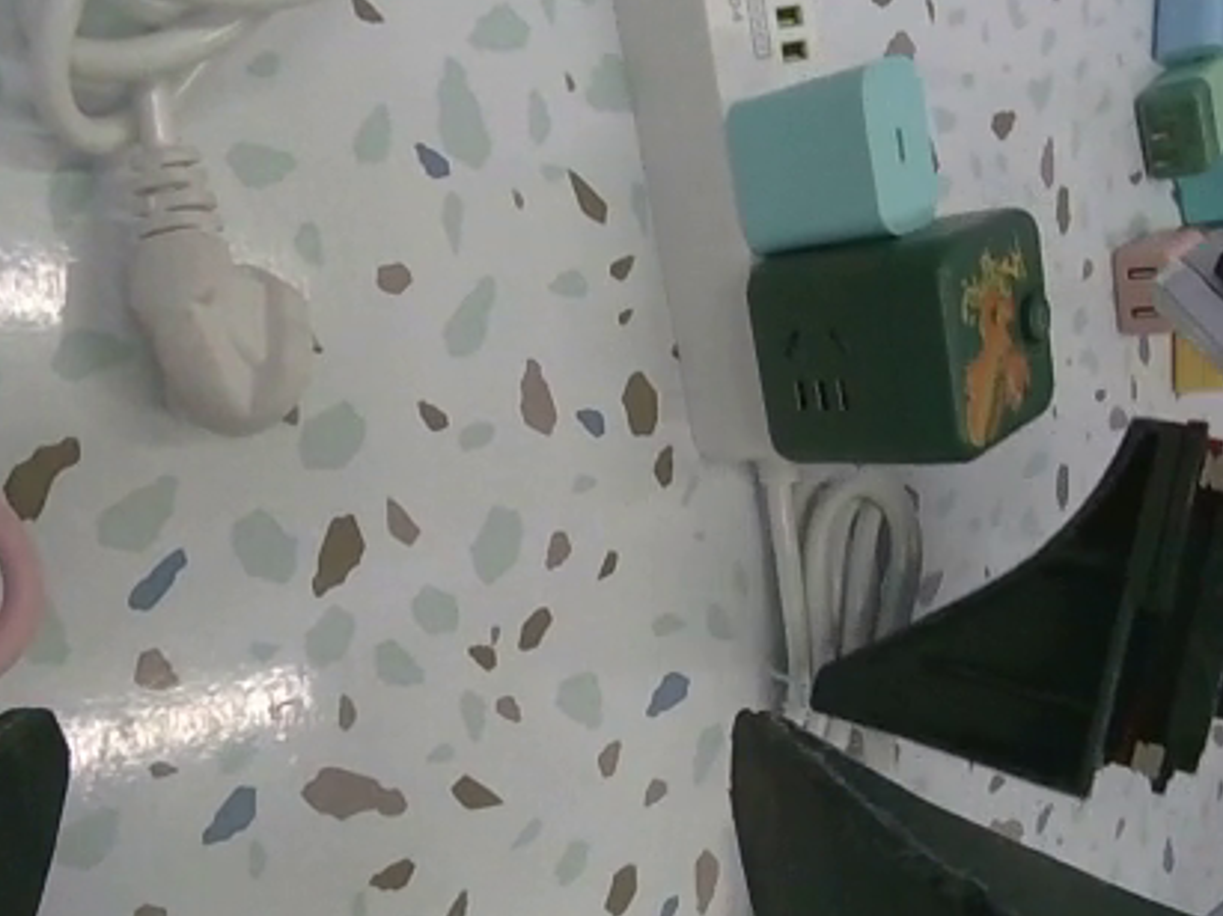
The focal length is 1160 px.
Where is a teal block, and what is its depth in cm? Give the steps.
Location: (831, 156)
Opposite edges: (732, 173), (929, 140)
Apparent size = √((929 − 732)² + (173 − 140)²) = 200 px
Physical size ≈ 4.9 cm
Distance from the camera = focal length × physical size ÷ apparent size = 1160 × 4.9 ÷ 200 = 28.4 cm
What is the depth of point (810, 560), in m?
0.385
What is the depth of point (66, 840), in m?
0.242
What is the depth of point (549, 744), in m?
0.326
